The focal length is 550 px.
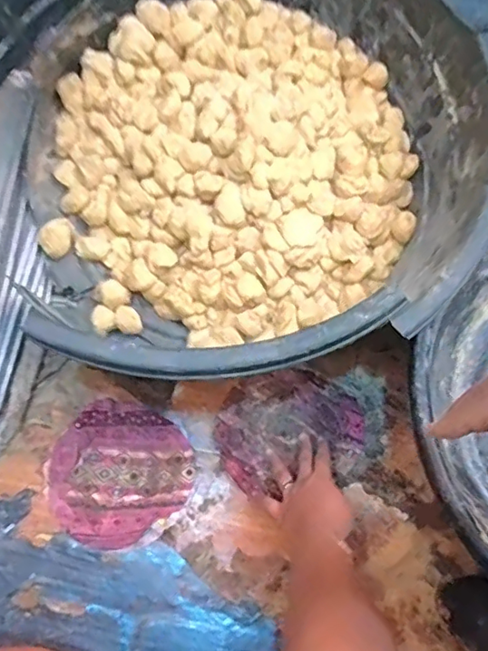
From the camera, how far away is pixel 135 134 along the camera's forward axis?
731 mm

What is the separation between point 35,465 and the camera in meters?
0.661

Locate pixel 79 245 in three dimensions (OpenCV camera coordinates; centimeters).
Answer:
(-20.8, -9.8, 72.0)

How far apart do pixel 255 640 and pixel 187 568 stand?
0.378 feet

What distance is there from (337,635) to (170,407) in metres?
0.393

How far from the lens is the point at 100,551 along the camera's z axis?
0.631m

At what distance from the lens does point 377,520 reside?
25.92 inches

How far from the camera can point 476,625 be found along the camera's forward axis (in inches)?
22.94

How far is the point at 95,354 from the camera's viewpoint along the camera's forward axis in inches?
19.54

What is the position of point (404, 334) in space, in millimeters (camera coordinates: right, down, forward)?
(152, 10, 525)

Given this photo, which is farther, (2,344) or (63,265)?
(63,265)

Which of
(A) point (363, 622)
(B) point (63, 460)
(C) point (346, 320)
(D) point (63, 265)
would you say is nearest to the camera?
(A) point (363, 622)

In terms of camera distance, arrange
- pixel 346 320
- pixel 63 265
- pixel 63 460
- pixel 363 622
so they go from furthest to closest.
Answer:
pixel 63 265 → pixel 63 460 → pixel 346 320 → pixel 363 622

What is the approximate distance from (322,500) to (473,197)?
0.387m

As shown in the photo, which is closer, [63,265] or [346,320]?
[346,320]

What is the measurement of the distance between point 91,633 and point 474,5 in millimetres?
1088

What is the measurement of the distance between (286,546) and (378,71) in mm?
626

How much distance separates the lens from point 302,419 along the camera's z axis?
70.1 cm

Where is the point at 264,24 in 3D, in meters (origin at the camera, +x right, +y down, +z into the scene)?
(0.028, -0.392, 0.777)

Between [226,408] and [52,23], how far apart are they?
0.528 meters

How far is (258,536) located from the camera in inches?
25.65

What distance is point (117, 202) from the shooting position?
28.13 inches
